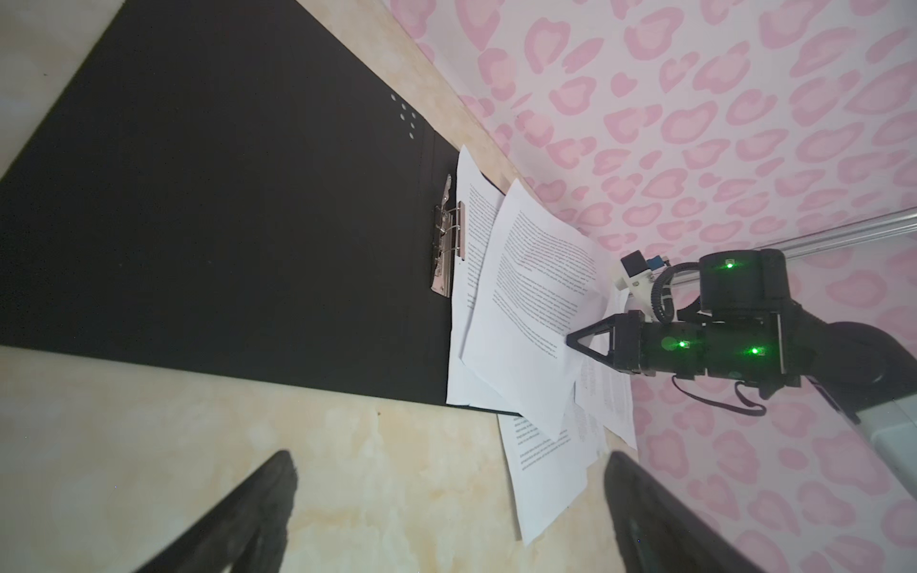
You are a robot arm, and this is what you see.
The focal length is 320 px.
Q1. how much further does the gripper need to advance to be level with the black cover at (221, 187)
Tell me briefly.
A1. The gripper's remaining advance to be level with the black cover at (221, 187) is 0.151 metres.

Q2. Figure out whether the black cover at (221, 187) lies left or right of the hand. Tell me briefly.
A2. To reach the black cover at (221, 187), the hand has to go left.

